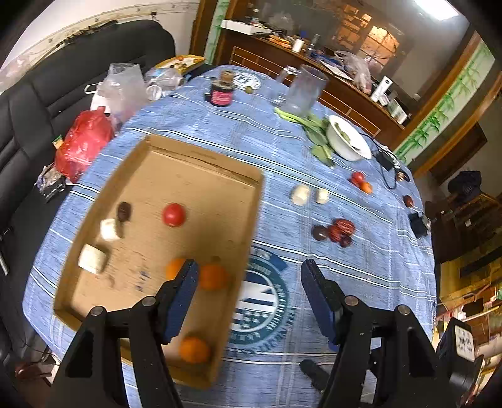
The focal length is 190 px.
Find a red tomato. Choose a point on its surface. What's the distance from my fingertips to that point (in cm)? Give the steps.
Where the fingertips would meet: at (250, 261), depth ≈ 13.1 cm
Red tomato: at (173, 214), depth ≈ 22.6 cm
Forward = object depth − fingertip depth = 22.6 − 13.1 = 9.5 cm
Right of the fingertips ≈ -9.5 cm
Down from the fingertips ≈ -3.1 cm
Total distance = √(forward² + right² + down²) = √(9.5² + (-9.5)² + (-3.1)²) = 13.8 cm
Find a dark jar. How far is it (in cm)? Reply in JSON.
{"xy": [222, 91], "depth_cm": 37.1}
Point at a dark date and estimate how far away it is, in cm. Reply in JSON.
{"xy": [124, 211], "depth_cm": 21.6}
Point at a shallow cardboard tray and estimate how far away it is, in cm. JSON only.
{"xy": [200, 157], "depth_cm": 28.7}
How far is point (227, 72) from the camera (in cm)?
34.5
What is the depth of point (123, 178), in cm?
23.9
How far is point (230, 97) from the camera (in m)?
0.398
